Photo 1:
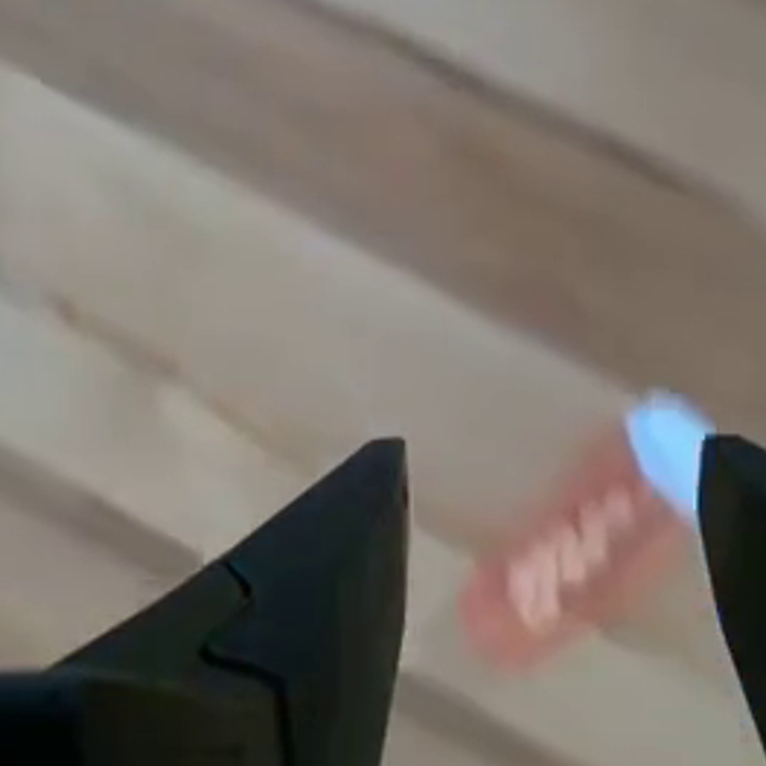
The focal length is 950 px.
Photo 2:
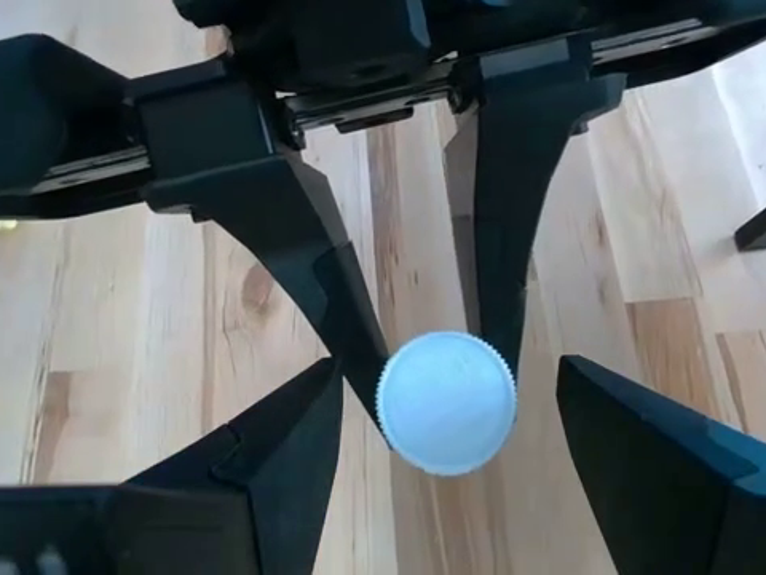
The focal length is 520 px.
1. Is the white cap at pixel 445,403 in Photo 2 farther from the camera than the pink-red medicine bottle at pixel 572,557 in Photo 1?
No.
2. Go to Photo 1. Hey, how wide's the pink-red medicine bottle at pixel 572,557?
0.028 m.
